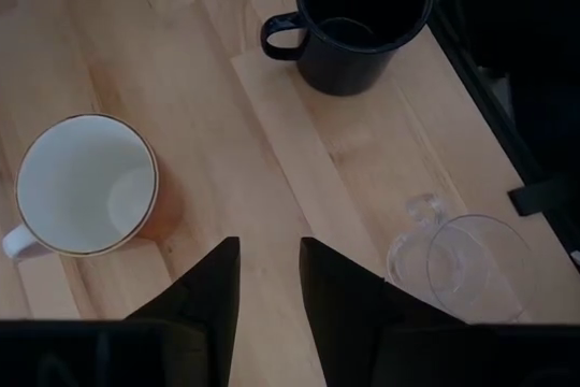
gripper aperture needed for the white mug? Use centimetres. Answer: 9.4cm.
